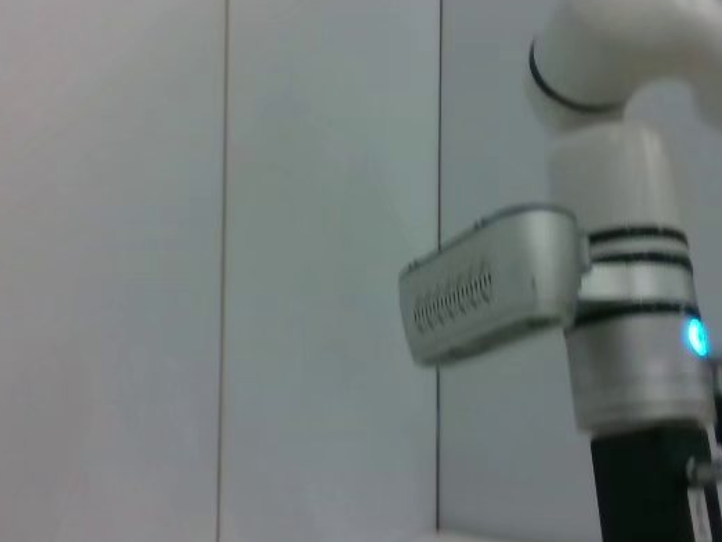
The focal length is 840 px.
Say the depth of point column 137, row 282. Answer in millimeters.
580 mm.
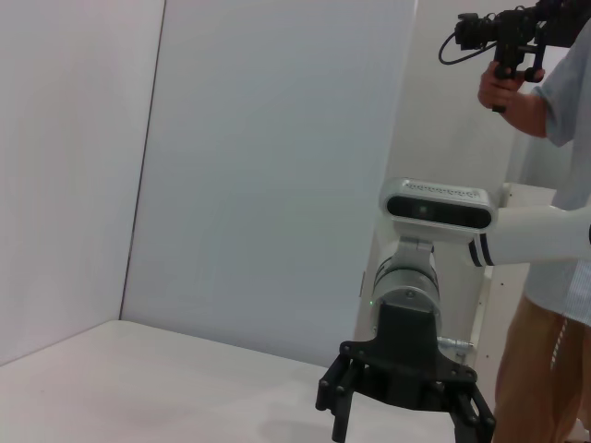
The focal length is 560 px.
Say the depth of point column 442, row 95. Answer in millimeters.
1789 mm.
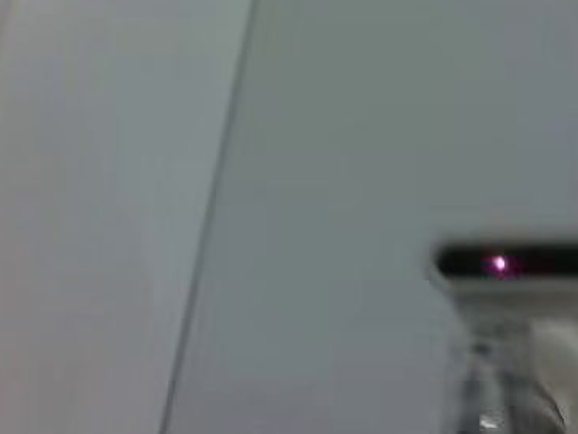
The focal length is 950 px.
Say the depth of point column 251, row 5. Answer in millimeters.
1070 mm.
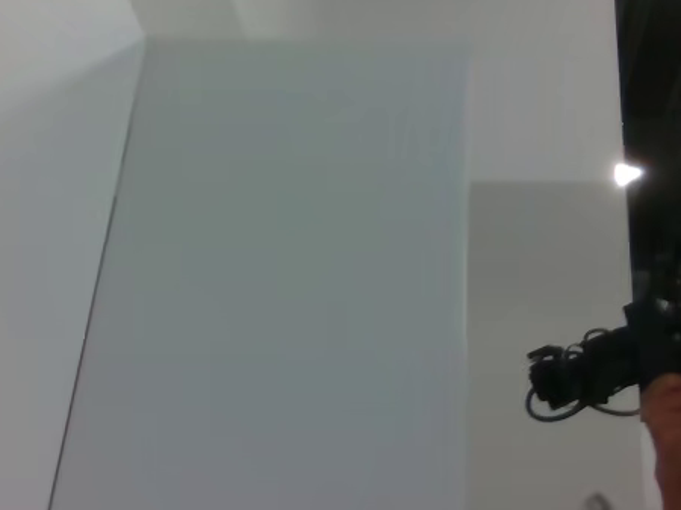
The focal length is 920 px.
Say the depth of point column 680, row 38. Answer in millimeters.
4011 mm.
